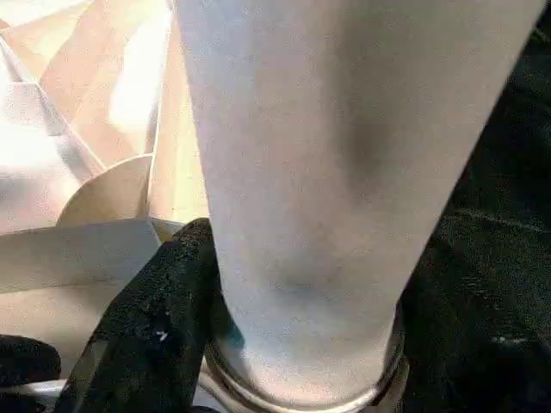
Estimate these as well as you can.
> From the camera, how far is pixel column 400, row 336 (inches)? Roughly is fine. Return JSON.
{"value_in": 3}
